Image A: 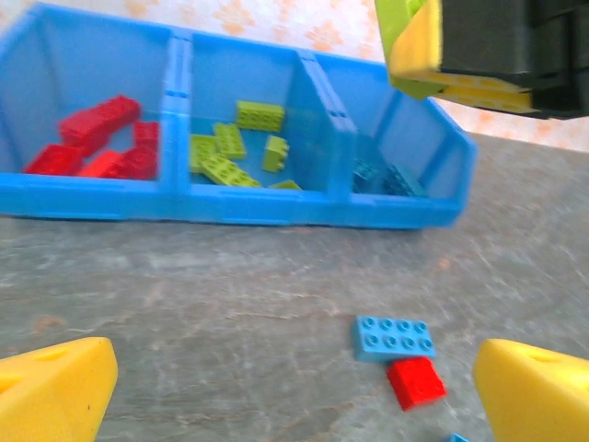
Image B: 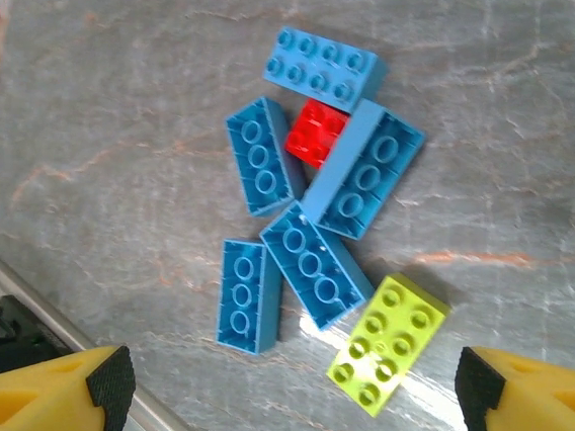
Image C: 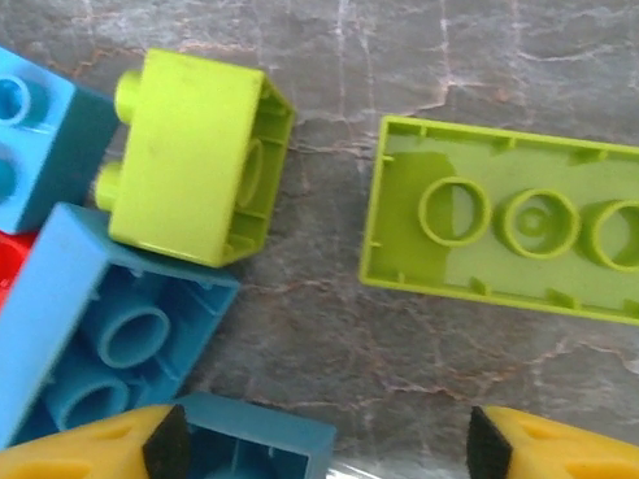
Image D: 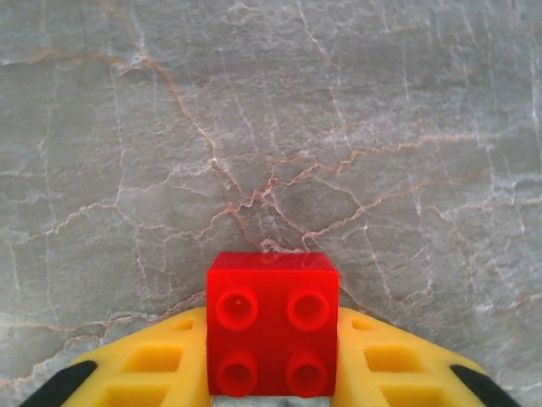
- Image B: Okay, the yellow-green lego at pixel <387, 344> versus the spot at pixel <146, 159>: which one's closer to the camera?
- The yellow-green lego at pixel <387, 344>.
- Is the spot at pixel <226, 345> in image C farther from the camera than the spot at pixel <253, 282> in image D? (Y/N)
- Y.
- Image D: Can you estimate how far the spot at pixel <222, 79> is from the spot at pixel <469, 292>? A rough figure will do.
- About 10 centimetres.
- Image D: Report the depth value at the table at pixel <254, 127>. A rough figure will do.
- About 10 centimetres.
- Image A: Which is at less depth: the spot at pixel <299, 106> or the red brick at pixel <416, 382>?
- The red brick at pixel <416, 382>.
